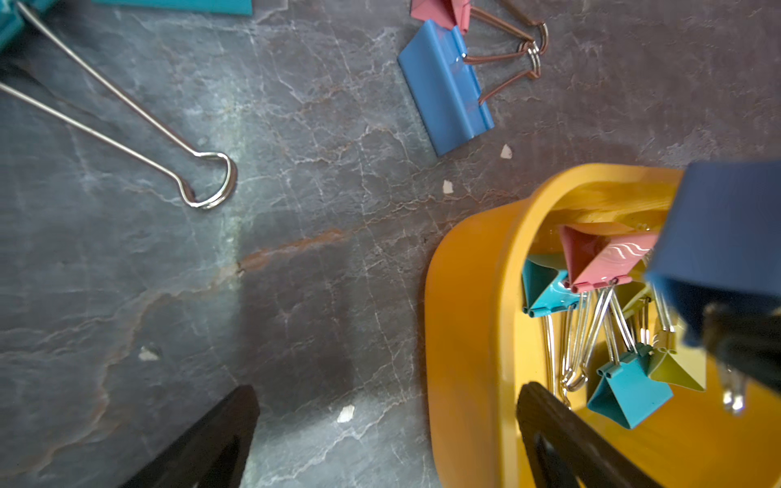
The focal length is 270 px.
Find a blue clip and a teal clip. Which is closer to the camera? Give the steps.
Blue clip: pixel (443, 83), depth ≈ 12.9 cm
Teal clip: pixel (549, 299), depth ≈ 15.4 cm
Depths: 12.9 < 15.4
Answer: blue clip
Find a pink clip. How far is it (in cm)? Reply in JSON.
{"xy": [606, 248], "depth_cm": 13.3}
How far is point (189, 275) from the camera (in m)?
0.102
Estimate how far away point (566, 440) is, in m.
0.071
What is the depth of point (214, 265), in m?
0.106
